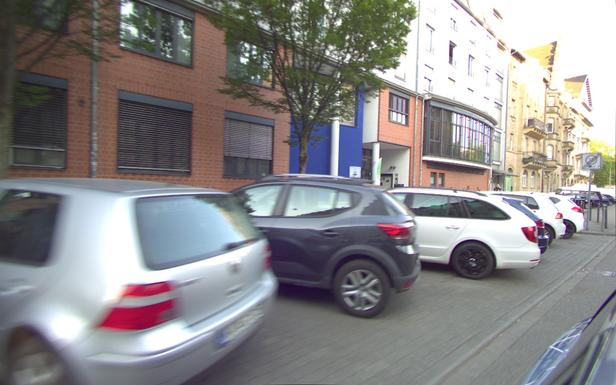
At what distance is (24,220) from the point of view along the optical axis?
2.01 m

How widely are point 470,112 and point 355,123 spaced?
11540 millimetres

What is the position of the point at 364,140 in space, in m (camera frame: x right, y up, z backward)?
(3.73, 2.90, -19.69)

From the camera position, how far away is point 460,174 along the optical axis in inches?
1026

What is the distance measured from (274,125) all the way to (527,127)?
34.5 m

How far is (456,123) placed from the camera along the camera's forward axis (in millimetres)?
23626

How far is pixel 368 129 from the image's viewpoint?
63.9 feet

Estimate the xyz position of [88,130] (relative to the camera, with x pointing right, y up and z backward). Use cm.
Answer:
(-641, 167, -949)

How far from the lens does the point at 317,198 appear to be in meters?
4.00

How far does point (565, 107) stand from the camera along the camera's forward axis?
163 ft

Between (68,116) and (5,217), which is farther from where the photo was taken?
(68,116)

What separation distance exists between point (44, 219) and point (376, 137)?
60.3ft

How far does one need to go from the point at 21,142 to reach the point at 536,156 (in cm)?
4271

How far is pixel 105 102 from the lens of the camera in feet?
32.0

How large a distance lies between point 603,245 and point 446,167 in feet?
51.5

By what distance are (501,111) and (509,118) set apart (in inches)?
51.6

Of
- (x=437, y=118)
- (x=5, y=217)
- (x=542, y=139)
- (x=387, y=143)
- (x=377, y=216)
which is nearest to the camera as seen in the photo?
(x=5, y=217)

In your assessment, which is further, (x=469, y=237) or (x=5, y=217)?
(x=469, y=237)

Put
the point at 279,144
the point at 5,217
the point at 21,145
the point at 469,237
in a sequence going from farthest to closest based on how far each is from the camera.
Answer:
the point at 279,144 → the point at 21,145 → the point at 469,237 → the point at 5,217

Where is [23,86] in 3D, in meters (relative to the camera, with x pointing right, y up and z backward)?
(-5.41, 1.90, -6.14)

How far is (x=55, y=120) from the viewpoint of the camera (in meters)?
9.07

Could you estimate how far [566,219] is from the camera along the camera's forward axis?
8.77 m

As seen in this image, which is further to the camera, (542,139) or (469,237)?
(542,139)
